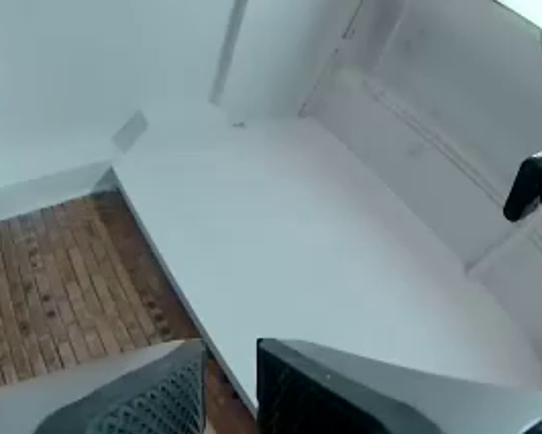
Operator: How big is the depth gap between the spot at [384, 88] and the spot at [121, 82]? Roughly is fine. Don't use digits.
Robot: Eighty-four centimetres
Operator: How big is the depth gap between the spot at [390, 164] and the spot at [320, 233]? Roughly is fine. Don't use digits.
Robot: Forty-seven centimetres
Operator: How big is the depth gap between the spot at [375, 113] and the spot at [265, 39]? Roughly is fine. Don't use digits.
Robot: Fifty centimetres
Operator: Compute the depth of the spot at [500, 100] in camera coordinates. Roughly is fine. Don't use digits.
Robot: One hundred sixty-three centimetres
